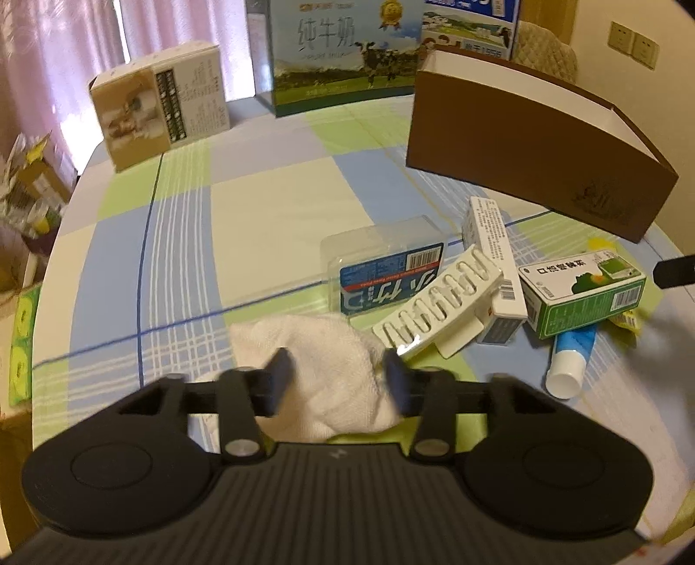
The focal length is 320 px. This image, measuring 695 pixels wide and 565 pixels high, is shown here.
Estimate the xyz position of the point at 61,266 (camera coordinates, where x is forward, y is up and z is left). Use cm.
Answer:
(25.5, 1.2, 30.1)

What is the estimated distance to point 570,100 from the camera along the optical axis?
0.385 meters

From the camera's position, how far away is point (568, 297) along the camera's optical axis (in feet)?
0.600

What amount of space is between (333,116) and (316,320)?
0.400 m

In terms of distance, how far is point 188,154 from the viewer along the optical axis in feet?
1.259

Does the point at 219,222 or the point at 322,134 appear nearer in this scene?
the point at 219,222

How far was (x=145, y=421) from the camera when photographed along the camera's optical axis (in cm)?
6.1

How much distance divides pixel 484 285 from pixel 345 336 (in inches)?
3.52

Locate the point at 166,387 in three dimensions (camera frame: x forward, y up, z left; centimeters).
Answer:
(8.2, -3.3, 5.1)

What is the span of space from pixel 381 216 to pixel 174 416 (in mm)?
265

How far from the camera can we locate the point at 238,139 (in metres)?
0.406

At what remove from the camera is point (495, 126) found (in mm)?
281

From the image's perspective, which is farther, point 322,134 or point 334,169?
point 322,134

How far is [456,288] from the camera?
184 millimetres

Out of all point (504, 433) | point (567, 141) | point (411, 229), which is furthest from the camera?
point (567, 141)

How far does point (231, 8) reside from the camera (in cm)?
92.0

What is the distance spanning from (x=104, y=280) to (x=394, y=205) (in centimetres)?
29.4

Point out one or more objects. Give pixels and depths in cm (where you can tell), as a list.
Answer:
- beige box (160, 103): 33.5 cm
- green-white spray box (582, 296): 18.0 cm
- white towel (330, 348): 14.6 cm
- long white box (494, 235): 23.4 cm
- clear blue-label case (387, 273)
- blue tube (569, 361): 17.4 cm
